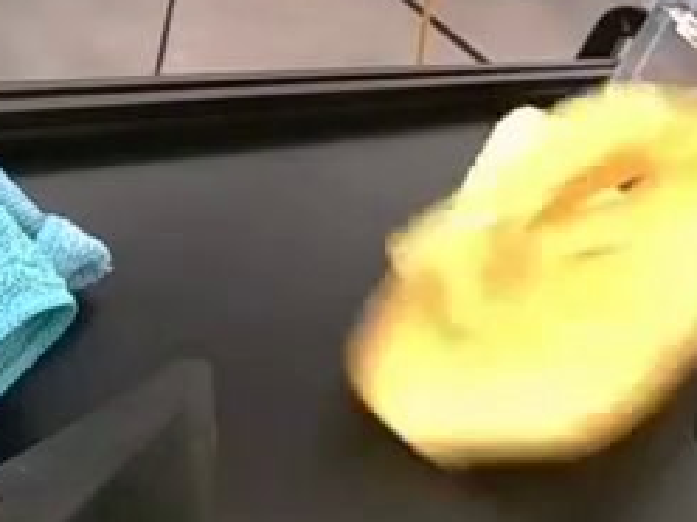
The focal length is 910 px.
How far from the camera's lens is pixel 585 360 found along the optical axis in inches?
11.34

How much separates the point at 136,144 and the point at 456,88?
0.21 m

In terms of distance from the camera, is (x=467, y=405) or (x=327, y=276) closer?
(x=467, y=405)

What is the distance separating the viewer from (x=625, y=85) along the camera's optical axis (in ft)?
1.77

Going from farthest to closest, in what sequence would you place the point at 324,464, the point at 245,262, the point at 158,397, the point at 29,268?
1. the point at 245,262
2. the point at 324,464
3. the point at 29,268
4. the point at 158,397

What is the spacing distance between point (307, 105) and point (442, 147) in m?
0.08

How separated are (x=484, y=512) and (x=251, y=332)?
0.10 metres

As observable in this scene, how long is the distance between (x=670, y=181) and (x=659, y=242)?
0.03m

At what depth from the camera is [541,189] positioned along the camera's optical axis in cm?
30.0

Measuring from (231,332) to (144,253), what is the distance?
45 mm

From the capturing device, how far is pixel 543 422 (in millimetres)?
287

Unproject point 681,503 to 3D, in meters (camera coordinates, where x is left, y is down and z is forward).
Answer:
(-0.121, 0.088, 0.327)

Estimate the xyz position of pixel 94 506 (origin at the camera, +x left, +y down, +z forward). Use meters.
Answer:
(0.020, 0.020, 0.074)

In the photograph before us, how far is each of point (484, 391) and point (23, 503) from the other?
0.24m

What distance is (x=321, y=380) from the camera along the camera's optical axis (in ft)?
1.01

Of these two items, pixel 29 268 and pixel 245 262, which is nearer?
pixel 29 268

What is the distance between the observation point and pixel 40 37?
204.7 centimetres

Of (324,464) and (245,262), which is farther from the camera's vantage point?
(245,262)

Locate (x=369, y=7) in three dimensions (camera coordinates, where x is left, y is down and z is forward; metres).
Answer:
(-0.071, -0.831, 2.972)

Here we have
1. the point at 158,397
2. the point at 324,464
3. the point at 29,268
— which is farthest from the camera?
the point at 324,464

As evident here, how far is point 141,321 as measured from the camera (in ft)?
0.98

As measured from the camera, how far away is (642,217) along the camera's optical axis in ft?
0.99

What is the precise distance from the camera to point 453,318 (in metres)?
0.30
